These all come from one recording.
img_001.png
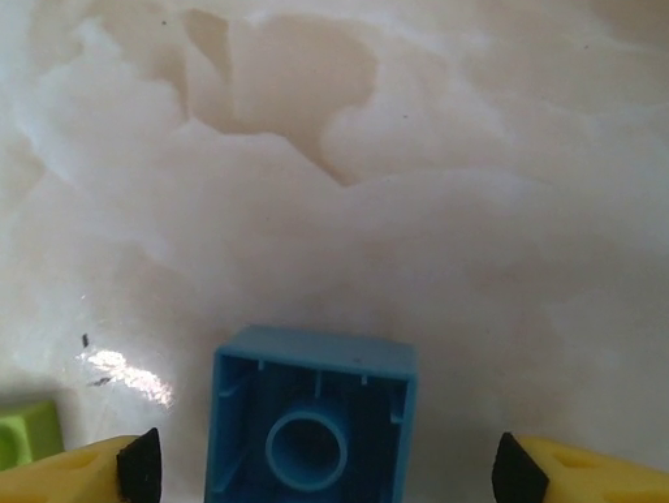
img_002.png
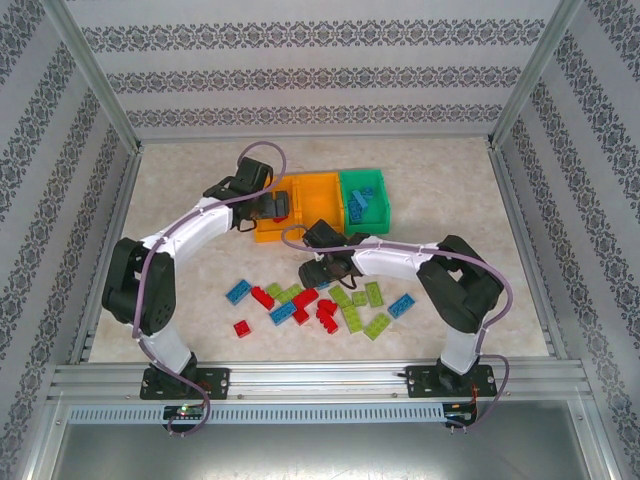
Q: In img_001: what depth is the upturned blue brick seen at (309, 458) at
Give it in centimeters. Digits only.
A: 9
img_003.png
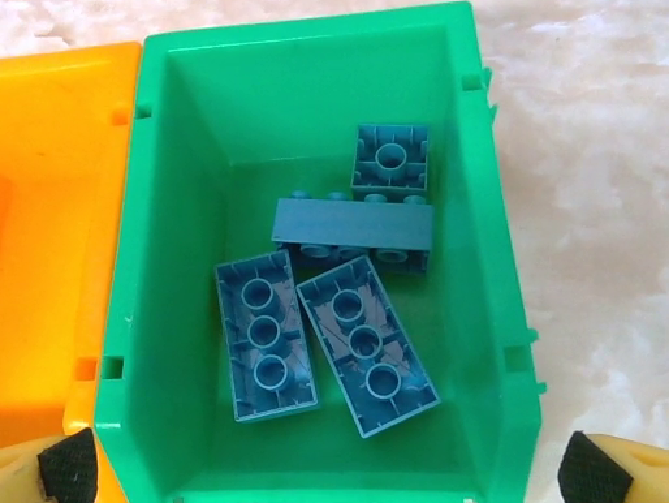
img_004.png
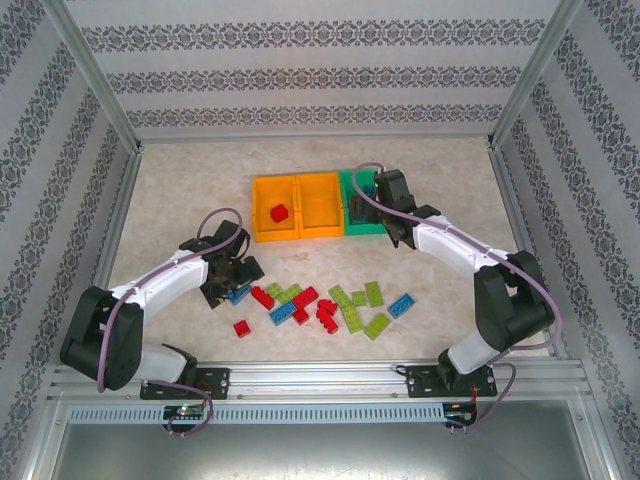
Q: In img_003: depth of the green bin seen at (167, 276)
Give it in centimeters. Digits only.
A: 17
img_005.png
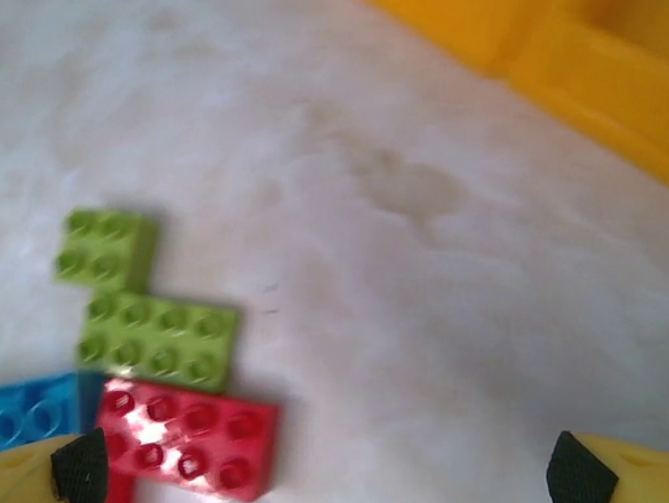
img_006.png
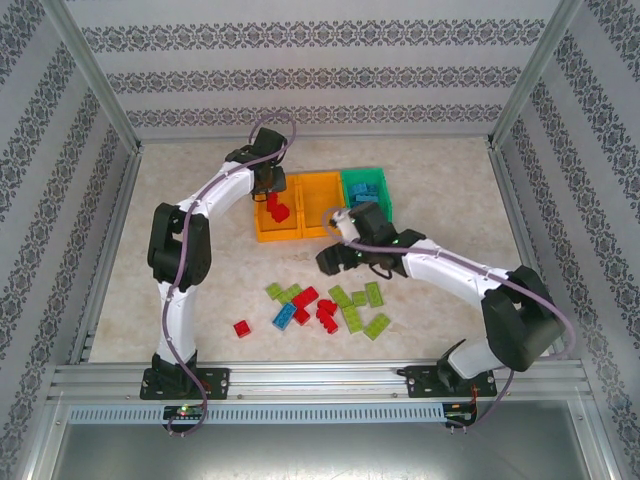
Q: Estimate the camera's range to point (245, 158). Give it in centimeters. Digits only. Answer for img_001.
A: 10
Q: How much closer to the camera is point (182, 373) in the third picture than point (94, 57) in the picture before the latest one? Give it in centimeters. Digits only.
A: 7
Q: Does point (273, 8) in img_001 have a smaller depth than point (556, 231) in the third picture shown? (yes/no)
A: yes
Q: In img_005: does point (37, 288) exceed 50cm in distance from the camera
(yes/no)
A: no
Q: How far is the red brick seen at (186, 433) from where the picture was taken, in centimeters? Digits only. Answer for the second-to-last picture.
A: 18
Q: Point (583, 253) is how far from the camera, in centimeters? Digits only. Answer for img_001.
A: 9
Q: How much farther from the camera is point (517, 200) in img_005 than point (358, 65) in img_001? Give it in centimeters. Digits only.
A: 10
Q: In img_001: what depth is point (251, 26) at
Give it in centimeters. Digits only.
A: 10
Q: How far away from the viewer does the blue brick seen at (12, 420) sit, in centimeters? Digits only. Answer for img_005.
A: 19
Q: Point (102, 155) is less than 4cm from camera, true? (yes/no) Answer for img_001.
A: no
